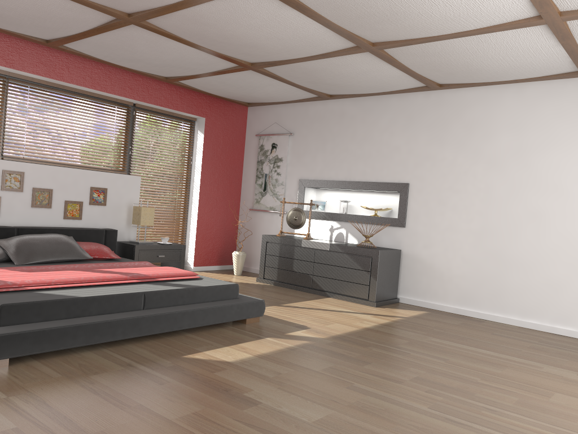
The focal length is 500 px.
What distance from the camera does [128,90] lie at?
232 inches

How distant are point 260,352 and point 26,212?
3119 millimetres

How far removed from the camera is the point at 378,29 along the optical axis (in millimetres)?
3719

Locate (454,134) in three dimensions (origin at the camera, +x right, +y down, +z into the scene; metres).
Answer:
(1.80, -0.89, 5.43)

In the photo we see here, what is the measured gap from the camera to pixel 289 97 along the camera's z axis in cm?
627

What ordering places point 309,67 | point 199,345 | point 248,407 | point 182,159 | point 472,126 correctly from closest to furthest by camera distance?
point 248,407 → point 199,345 → point 309,67 → point 472,126 → point 182,159

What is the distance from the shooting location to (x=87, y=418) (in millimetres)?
2138

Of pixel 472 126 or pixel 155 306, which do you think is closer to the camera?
pixel 155 306

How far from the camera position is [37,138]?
5.33 meters

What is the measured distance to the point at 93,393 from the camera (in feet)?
7.90

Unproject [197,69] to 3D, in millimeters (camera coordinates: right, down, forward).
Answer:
(-968, -1557, 5281)

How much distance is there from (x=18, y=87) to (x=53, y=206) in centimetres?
127

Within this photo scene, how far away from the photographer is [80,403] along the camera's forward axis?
228 cm

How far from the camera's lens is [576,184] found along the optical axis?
467 cm

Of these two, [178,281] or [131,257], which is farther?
[131,257]

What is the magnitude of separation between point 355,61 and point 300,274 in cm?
257

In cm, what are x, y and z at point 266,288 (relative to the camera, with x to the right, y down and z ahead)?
(-27, 85, 594)

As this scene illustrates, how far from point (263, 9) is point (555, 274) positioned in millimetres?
3586

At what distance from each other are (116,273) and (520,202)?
3.84 meters

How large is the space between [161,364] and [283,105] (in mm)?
4794

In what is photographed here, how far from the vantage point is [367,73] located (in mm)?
4876

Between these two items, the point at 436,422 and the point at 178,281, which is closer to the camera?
the point at 436,422

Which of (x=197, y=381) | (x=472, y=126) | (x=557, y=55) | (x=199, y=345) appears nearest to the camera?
(x=197, y=381)
